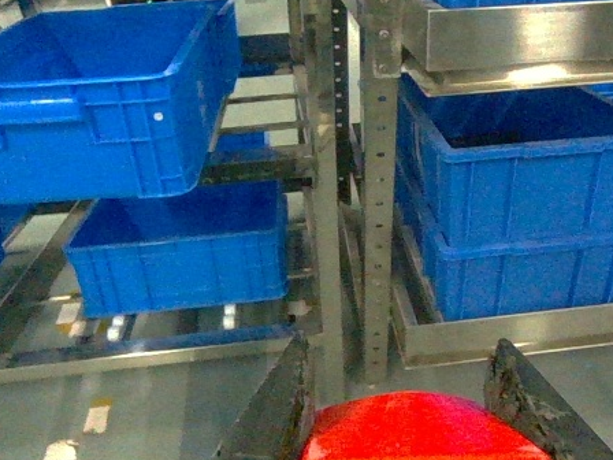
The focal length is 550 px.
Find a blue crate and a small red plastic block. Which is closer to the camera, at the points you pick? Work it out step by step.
Blue crate: at (204, 247), depth ~ 107.0 cm
Small red plastic block: at (400, 445), depth ~ 7.1 cm
Depths: 7.1 < 107.0
Answer: small red plastic block
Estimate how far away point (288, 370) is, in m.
0.084
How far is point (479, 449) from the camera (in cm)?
6.9
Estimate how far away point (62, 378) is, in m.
1.304
